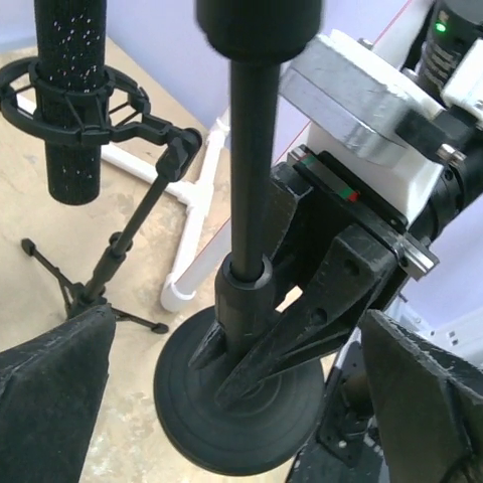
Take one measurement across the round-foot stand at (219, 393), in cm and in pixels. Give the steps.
True span ≈ 10.0 cm
Opposite edges: (158, 362), (307, 438)
Apparent span = √((307 - 158)² + (438 - 362)²) = 167 px
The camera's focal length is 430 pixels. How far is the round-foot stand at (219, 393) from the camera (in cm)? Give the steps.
Distance = focal length × true span / apparent span = 430 × 10.0 / 167 = 25.7 cm
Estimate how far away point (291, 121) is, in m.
0.763
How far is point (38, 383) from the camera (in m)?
0.095
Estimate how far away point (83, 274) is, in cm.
53.0
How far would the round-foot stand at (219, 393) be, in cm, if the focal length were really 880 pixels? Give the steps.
Distance = focal length × true span / apparent span = 880 × 10.0 / 167 = 52.7 cm
